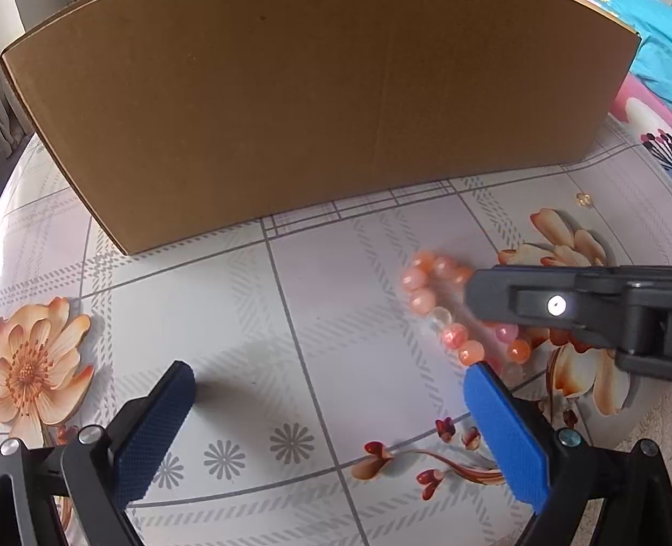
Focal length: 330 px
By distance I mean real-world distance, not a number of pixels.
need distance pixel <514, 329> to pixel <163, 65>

15.3 centimetres

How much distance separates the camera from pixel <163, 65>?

7.3 centimetres

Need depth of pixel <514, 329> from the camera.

11.7 centimetres

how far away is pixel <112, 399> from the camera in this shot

10.4 centimetres

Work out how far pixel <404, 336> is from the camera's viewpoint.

12.1 centimetres

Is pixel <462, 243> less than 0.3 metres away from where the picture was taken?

yes

